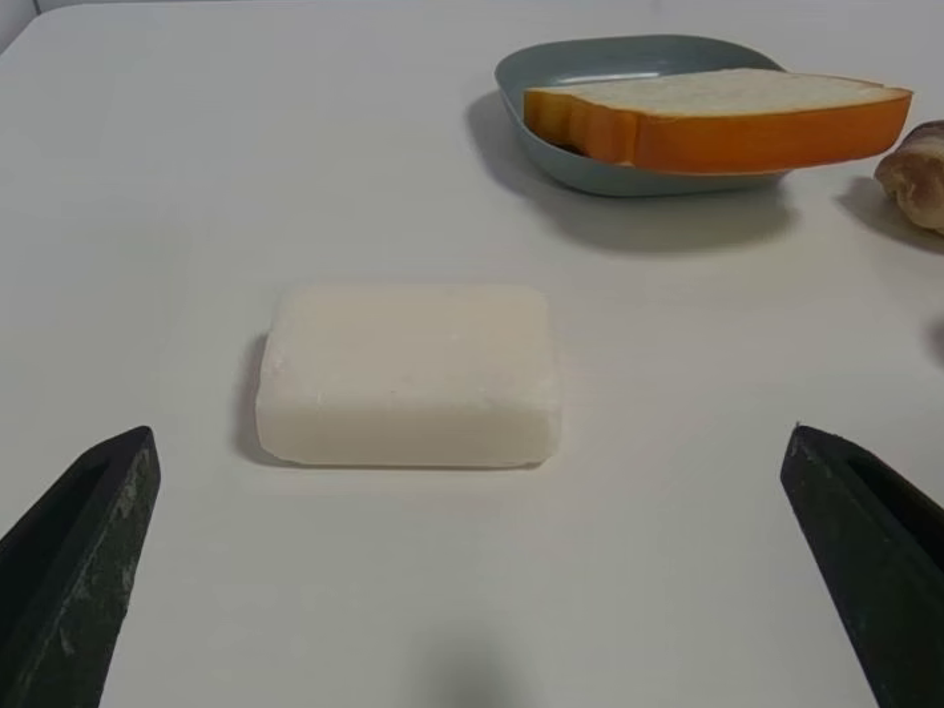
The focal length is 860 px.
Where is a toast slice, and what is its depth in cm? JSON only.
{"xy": [721, 109], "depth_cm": 28.2}
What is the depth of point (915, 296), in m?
0.30
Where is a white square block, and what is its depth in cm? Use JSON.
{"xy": [410, 375], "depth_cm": 23.8}
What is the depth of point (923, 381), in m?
0.27
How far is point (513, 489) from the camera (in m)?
0.24
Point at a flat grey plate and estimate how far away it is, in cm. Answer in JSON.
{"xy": [613, 55], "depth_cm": 42.1}
